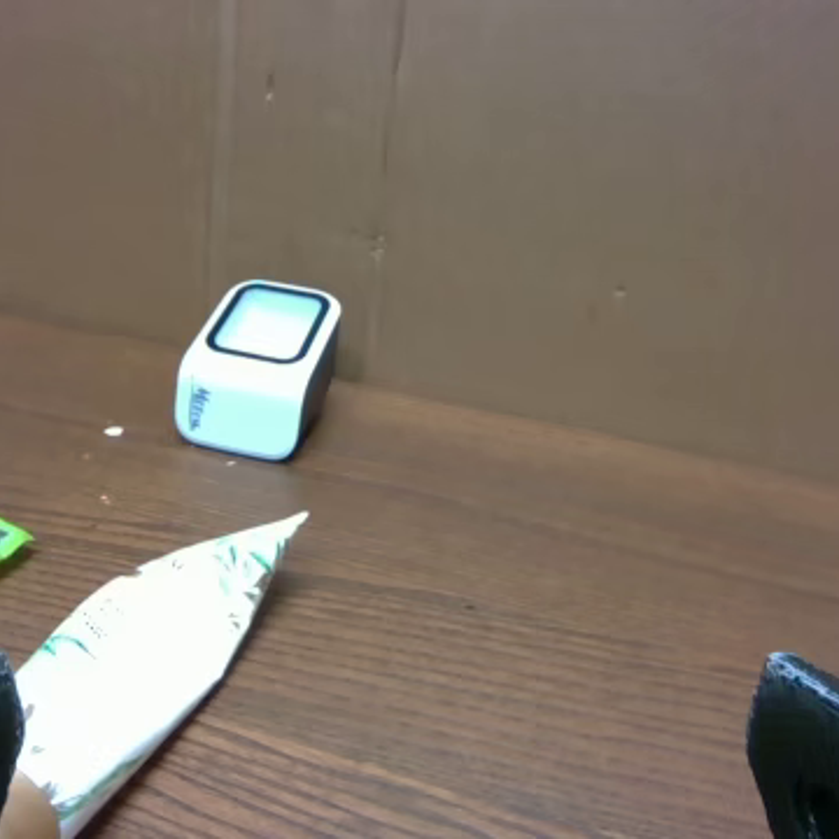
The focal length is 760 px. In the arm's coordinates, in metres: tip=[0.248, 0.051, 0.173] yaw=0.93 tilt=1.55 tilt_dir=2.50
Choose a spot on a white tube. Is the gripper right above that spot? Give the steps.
White tube: at (120, 674)
Spot straight below the gripper: below the picture
Offset right in the picture ≈ -0.084 m
Offset up in the picture ≈ 0.146 m
Picture right, in the arm's axes = (cos(yaw), sin(yaw)) = (cos(0.93), sin(0.93)) = (0.598, 0.802)
Picture up, in the arm's axes = (-sin(yaw), cos(yaw)) = (-0.802, 0.598)
Move = offset right * picture right + offset up * picture up = -0.084 * (0.598, 0.802) + 0.146 * (-0.802, 0.598) = (-0.167, 0.020) m
Target = tip + move = (0.248, 0.051) + (-0.167, 0.020) = (0.081, 0.071) m
Distance to move = sqrt((-0.167)^2 + 0.020^2) = 0.168 m
Lined up (within 0.02 m)? 0.168 >= 0.02, so no
